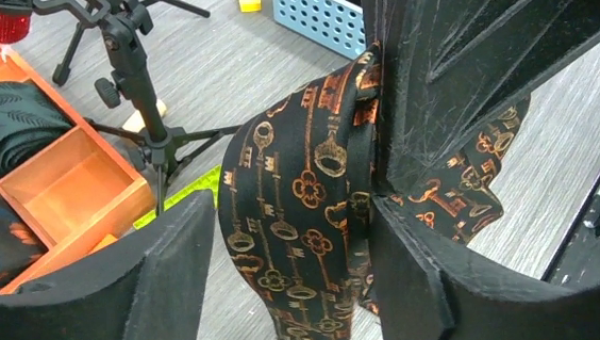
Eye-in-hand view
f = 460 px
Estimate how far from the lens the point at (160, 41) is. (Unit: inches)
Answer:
About 21.0 inches from the camera.
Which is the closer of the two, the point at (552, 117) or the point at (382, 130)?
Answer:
The point at (382, 130) is nearer the lens.
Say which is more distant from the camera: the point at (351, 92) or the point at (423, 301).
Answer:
It's the point at (351, 92).
